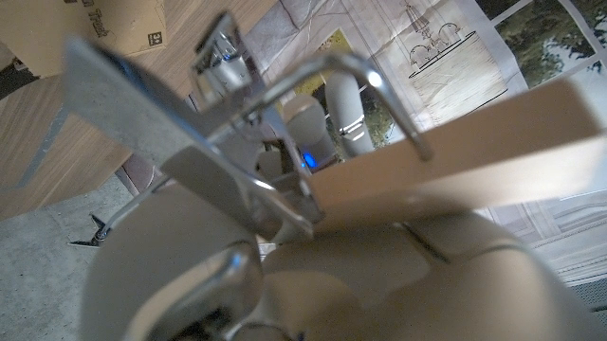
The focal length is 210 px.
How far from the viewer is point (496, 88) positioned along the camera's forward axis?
0.36 meters

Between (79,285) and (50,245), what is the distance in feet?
0.47

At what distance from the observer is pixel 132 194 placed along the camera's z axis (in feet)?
2.70

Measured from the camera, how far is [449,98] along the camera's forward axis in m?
0.38

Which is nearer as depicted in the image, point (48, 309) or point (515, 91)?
point (515, 91)

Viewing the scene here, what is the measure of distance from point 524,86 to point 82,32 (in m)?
0.61

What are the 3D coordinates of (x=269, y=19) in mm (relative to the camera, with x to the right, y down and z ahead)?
(-67, -335, 491)

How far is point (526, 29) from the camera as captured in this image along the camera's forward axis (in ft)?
1.09

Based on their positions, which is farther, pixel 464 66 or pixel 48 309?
pixel 48 309

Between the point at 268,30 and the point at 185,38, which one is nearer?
the point at 185,38

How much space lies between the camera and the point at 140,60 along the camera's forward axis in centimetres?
39.1

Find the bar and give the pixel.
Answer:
(493, 151)

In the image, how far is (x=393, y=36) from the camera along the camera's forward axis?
1.296ft

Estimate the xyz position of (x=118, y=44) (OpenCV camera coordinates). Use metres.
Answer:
(-0.214, -0.144, 0.250)

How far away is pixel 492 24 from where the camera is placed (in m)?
0.35

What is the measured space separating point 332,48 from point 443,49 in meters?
0.20

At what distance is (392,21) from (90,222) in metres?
1.09

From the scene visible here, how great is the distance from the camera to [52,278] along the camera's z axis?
64.4 centimetres
